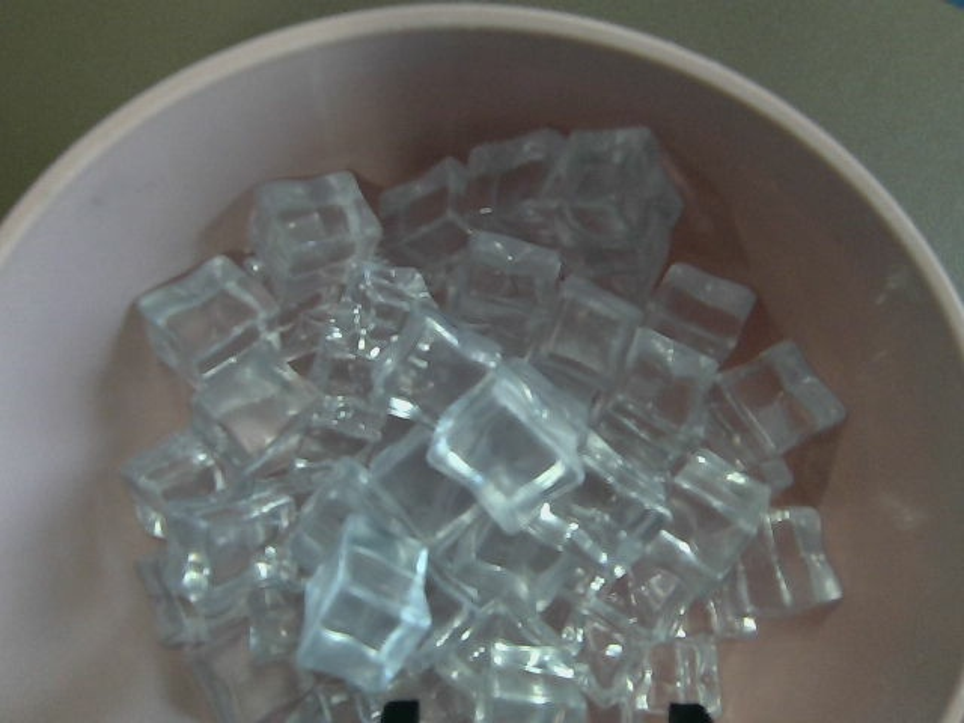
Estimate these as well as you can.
From this photo, how wide is the ice @ column 205, row 317?
about 29 mm
How far does the camera sit from the ice @ column 205, row 317?
about 164 mm
